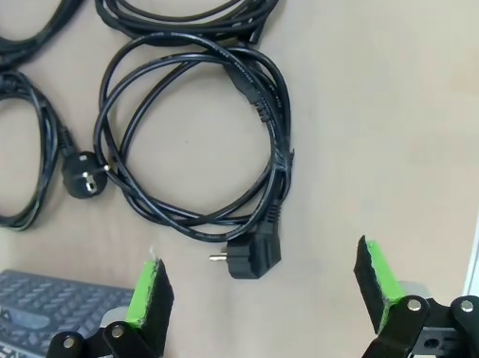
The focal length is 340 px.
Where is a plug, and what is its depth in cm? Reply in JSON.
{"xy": [252, 253], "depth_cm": 25.1}
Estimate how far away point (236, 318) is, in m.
0.296
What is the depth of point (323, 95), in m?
0.258
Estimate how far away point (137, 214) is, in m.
0.280
